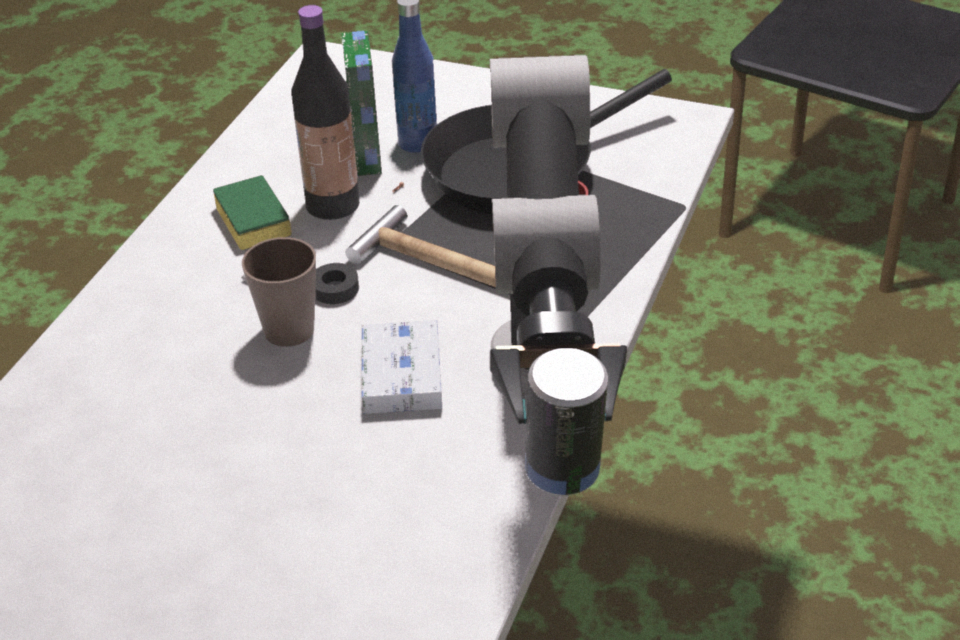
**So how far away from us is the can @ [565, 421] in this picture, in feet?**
About 4.1 feet.

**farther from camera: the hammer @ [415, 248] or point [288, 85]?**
That's point [288, 85].

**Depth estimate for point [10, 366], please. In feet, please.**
About 10.3 feet from the camera.

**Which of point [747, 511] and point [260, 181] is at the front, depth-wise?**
The closer one is point [260, 181].

